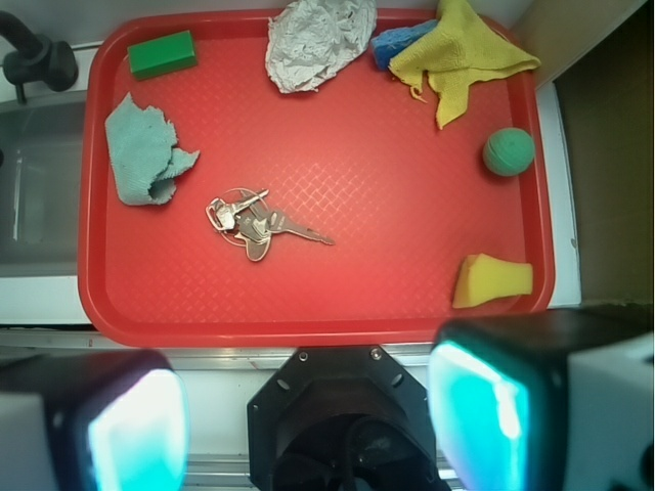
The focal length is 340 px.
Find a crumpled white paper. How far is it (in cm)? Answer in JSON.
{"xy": [316, 41], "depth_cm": 27.9}
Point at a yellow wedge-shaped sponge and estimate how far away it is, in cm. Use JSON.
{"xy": [491, 281], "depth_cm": 28.3}
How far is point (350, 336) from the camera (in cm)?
28.4
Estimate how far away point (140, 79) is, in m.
0.314
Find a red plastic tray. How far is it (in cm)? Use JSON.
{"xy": [308, 306], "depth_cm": 29.8}
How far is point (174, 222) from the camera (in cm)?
30.3
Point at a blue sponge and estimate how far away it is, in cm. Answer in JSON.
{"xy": [398, 41], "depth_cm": 28.4}
